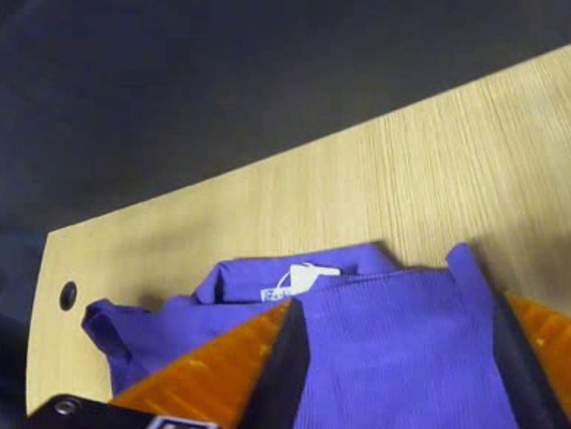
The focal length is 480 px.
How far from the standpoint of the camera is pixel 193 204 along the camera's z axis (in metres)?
0.556

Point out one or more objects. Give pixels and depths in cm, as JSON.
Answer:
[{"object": "purple garment", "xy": [392, 420], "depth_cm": 30.0}]

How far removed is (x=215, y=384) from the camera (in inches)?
4.47

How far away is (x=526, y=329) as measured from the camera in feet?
0.392

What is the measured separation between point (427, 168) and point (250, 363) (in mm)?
298

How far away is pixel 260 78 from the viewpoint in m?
0.336

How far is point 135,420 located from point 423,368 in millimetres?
259

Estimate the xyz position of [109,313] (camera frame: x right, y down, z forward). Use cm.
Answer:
(-18.5, 12.4, 46.1)

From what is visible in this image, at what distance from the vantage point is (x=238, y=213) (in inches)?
19.79

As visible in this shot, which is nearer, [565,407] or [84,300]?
[565,407]

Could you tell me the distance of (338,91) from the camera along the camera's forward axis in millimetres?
365

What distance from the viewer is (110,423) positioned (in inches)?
3.38

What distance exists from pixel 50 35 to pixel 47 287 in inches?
23.36

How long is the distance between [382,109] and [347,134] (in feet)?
0.189

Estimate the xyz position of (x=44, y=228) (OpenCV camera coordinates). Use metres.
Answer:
(-0.409, 0.049, 0.731)

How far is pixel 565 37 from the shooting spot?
30.4 cm

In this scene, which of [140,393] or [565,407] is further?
[140,393]
